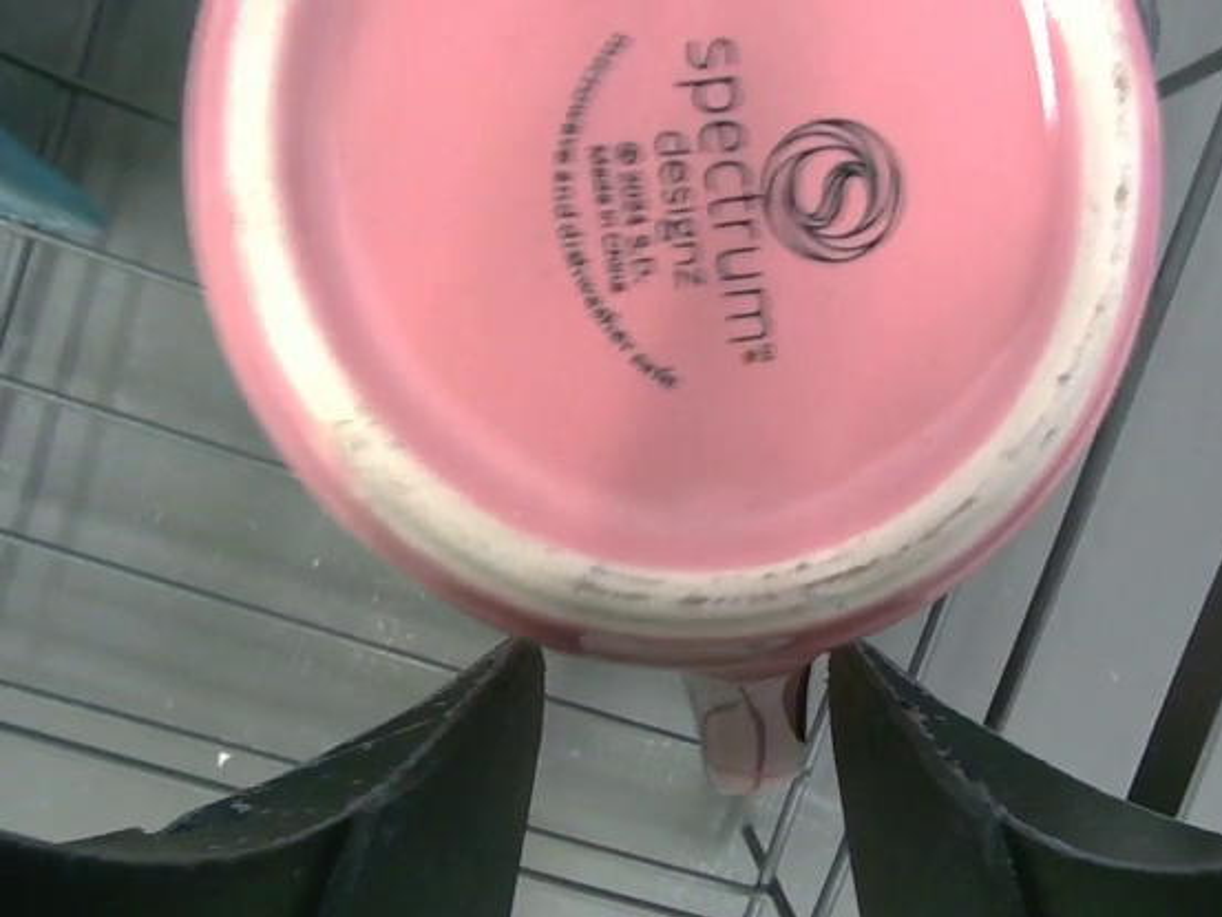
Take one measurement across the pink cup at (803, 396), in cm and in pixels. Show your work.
Real span: about 7.5 cm
Edges: (246, 396), (1110, 396)
Span in pixels = 1110 - 246 = 864 px
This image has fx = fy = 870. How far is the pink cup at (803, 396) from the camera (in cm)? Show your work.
Depth = focal length * real span / span in pixels = 870 * 7.5 / 864 = 7.6 cm
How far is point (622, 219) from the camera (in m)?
0.073
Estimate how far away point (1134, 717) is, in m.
0.234
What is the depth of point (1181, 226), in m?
0.218
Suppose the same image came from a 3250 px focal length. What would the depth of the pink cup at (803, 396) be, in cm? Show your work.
Depth = focal length * real span / span in pixels = 3250 * 7.5 / 864 = 28.2 cm
